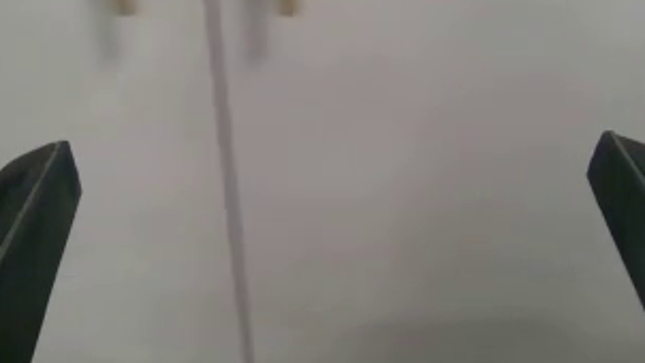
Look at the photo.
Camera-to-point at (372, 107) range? 41.6 cm.
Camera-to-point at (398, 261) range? 51.8 cm.
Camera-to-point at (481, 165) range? 45.1 cm.
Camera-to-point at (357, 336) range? 58.7 cm.
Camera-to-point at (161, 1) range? 36.1 cm.
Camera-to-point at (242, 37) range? 37.8 cm.
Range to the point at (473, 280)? 53.6 cm.
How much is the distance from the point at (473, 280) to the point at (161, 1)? 31.4 cm.
